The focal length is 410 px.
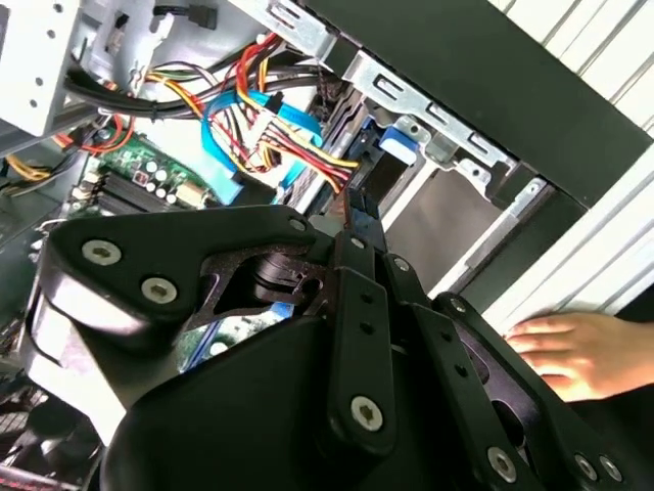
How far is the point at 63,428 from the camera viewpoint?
336mm

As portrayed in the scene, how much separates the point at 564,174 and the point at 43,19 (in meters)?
0.215

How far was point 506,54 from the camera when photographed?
0.147m

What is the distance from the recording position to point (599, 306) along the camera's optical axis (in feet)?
1.368

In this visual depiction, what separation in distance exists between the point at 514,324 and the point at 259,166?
12.66 inches

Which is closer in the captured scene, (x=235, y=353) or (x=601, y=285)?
(x=235, y=353)

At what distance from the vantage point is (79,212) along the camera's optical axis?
34.7 cm

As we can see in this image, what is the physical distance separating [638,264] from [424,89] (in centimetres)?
36.7

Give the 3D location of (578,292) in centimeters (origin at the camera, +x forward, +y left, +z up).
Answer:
(40.9, -25.8, -4.9)

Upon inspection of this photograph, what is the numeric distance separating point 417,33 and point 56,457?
1.298 ft

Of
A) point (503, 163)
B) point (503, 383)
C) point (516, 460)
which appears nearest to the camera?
point (516, 460)

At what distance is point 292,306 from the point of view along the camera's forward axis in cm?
11.7

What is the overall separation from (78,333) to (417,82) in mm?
138

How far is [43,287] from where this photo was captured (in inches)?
2.70

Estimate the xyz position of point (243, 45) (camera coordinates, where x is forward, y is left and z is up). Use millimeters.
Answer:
(300, 61, 148)

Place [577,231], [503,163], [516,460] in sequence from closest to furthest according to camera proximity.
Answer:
[516,460], [503,163], [577,231]

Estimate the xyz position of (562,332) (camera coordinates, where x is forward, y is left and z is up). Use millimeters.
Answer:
(403, -238, -90)

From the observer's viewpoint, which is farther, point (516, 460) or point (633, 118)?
point (633, 118)

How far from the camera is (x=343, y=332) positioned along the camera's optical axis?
7.9cm

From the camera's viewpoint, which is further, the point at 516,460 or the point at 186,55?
the point at 186,55

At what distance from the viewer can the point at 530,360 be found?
400mm

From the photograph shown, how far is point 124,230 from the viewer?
0.079m

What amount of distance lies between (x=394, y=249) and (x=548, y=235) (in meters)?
0.158
